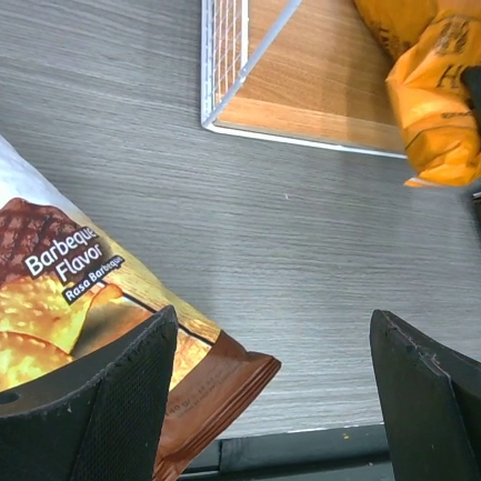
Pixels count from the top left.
Prompt: For alignment with the brown-white barbecue bag at (21,289), is a left correction of the hand required? True or false?
Response: True

Prompt: what depth is the brown-white barbecue bag at (21,289) at
(Unit: centimeters) Just the number.
Response: 17.3

